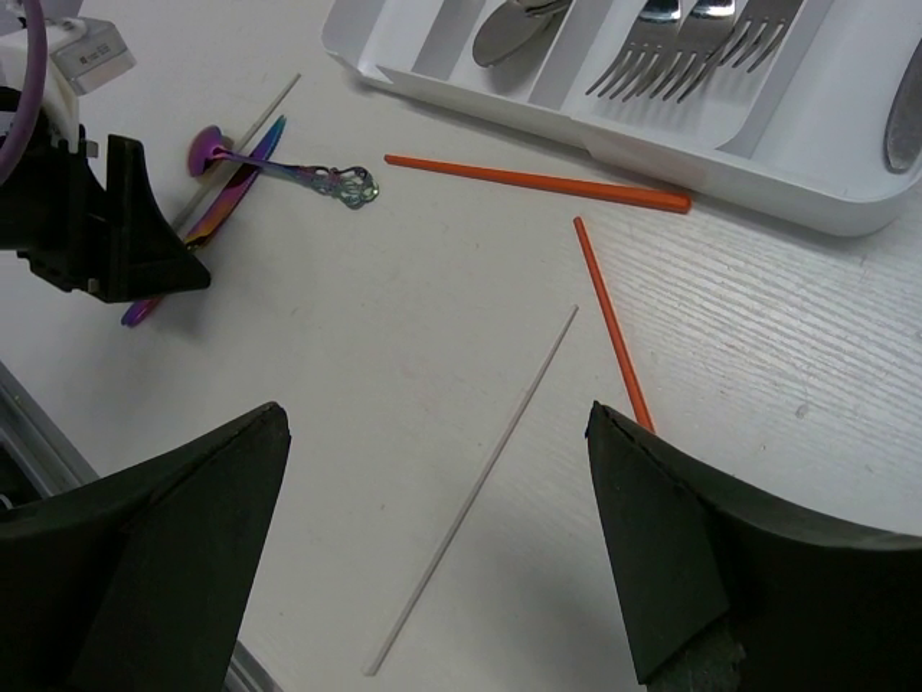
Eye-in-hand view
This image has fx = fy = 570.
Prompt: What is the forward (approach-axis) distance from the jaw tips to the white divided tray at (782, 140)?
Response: About 15.2 cm

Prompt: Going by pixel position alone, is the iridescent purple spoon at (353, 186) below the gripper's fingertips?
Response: No

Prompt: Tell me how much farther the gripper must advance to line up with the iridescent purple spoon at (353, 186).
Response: About 23.4 cm

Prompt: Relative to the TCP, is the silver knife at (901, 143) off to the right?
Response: Yes

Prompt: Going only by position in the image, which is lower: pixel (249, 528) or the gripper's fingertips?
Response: Pixel (249, 528)

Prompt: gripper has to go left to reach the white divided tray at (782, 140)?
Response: No

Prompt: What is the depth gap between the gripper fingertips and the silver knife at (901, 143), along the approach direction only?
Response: About 13.1 cm

